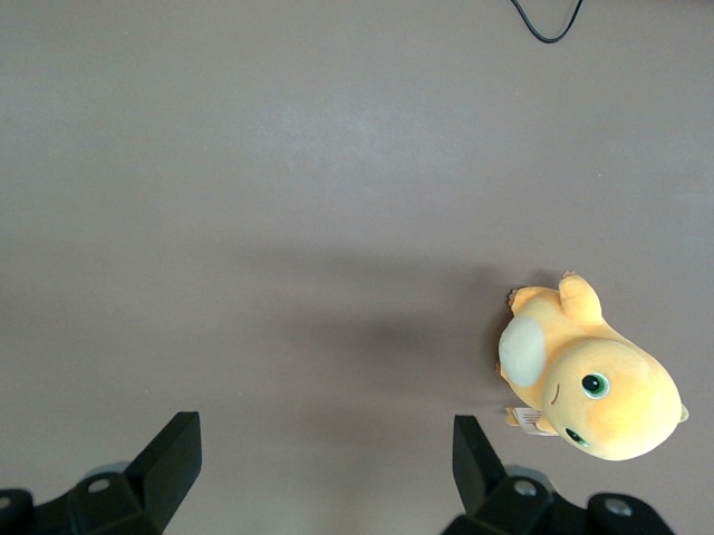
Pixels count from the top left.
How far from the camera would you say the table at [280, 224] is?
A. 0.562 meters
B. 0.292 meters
A
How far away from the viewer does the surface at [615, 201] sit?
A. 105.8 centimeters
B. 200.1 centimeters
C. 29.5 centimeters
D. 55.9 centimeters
D
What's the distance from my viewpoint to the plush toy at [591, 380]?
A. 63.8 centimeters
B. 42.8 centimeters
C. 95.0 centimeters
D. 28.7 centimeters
B
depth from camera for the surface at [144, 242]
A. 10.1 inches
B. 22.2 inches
B
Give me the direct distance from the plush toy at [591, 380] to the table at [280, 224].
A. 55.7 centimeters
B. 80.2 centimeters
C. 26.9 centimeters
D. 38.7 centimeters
D
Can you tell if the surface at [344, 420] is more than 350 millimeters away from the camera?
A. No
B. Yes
B
